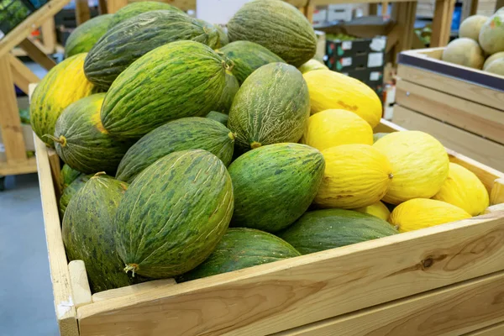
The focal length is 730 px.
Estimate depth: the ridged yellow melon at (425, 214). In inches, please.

58.4 in from the camera.

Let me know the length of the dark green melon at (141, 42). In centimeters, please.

28.0 cm or so.

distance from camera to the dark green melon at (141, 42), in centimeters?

Depth: 159.5 cm.

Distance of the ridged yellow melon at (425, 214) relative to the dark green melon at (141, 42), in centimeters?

They're about 71.2 cm apart.

